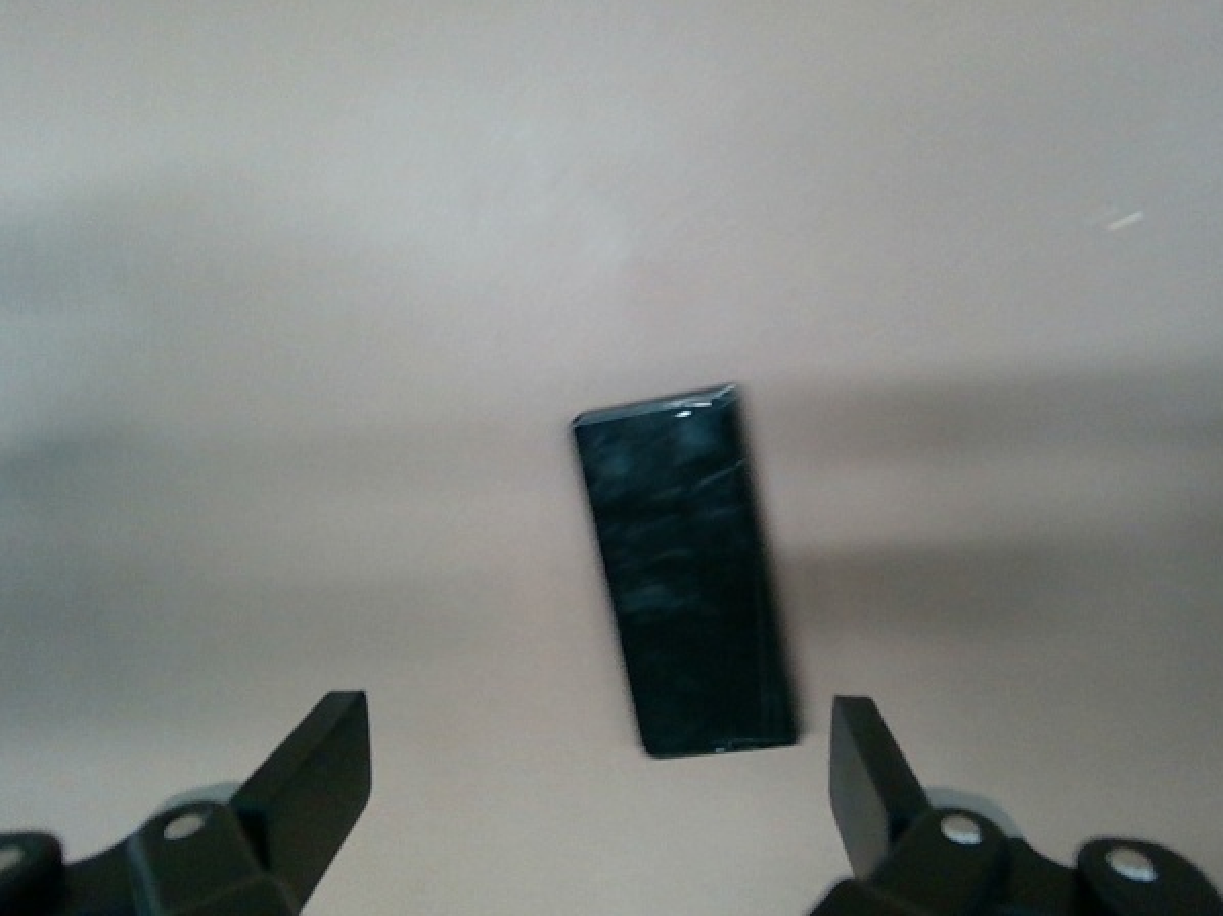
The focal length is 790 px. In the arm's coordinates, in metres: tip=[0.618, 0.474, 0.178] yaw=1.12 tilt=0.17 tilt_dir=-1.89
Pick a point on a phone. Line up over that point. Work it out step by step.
Phone: at (665, 465)
Where the gripper would land: (698, 512)
Gap right in the image: about -0.014 m
Gap up in the image: about 0.020 m
Image right, in the arm's axes = (cos(yaw), sin(yaw)) = (cos(1.12), sin(1.12)) = (0.436, 0.900)
Image up, in the arm's axes = (-sin(yaw), cos(yaw)) = (-0.900, 0.436)
Move = gap right * image right + gap up * image up = -0.014 * (0.436, 0.900) + 0.020 * (-0.900, 0.436) = (-0.024, -0.004) m
New position = tip + move = (0.618, 0.474) + (-0.024, -0.004) = (0.594, 0.470) m
Distance to move = sqrt((-0.024)^2 + (-0.004)^2) = 0.024 m
Lined up before the move (within 0.02 m)? 0.024 >= 0.02, so no
